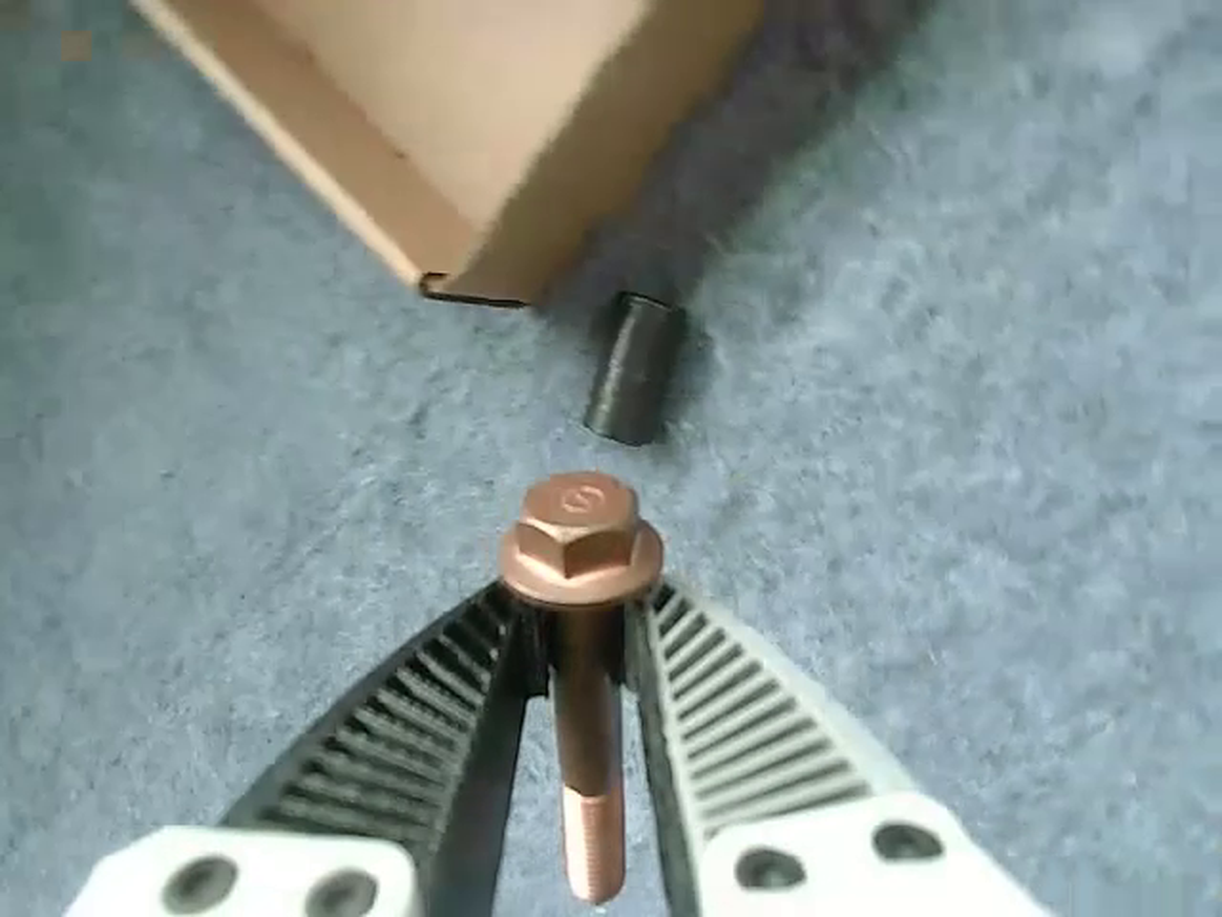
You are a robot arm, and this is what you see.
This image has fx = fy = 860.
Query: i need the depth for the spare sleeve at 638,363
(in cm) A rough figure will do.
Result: 20 cm
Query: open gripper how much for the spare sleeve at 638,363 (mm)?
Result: 18 mm
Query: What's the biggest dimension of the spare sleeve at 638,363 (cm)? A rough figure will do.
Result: 4 cm
